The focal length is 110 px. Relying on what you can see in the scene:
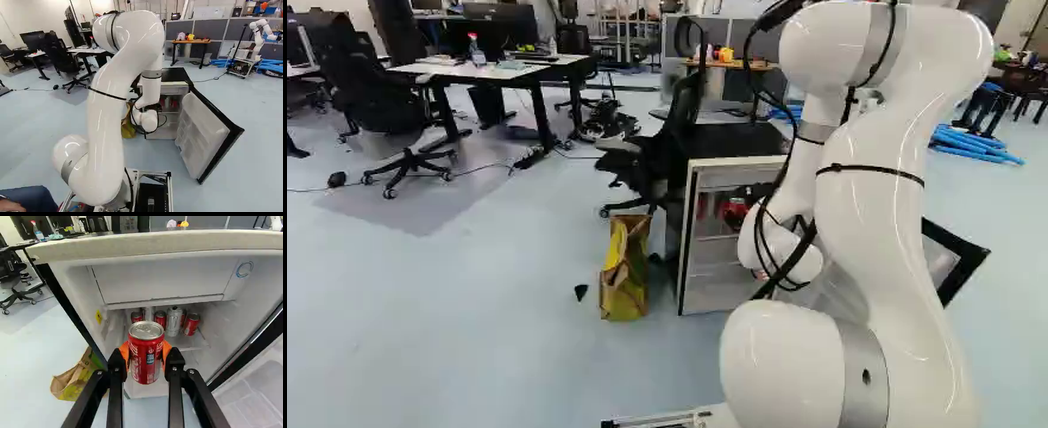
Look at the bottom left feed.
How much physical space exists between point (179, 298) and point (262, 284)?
0.186m

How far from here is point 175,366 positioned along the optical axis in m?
0.130

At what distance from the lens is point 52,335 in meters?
1.128

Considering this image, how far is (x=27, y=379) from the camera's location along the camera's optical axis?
2.589ft

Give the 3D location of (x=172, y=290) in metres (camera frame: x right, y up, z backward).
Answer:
(0.070, 0.096, -0.274)

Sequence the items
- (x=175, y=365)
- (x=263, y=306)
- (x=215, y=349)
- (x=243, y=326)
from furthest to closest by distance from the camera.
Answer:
(x=215, y=349), (x=243, y=326), (x=263, y=306), (x=175, y=365)

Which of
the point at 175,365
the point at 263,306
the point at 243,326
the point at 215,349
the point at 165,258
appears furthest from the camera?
the point at 215,349

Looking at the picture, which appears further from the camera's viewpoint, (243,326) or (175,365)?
(243,326)

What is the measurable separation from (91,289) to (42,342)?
127.5 cm

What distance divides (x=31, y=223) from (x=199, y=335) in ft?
8.193

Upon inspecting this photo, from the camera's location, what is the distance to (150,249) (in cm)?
14.2

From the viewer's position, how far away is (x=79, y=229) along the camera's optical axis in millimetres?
1751

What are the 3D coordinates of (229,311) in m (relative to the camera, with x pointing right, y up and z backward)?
(0.272, 0.051, -0.341)

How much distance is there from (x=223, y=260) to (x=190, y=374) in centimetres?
26.0

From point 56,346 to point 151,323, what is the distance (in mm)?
1232

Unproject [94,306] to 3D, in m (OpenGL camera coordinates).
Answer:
(-0.120, 0.049, -0.248)

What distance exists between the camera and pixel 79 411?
3.32 inches

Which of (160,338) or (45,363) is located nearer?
(160,338)

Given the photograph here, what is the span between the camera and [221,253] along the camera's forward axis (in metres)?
0.150

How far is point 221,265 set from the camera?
237 millimetres

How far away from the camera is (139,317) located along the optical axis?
1.642 feet

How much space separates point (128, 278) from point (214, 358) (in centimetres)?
45.6
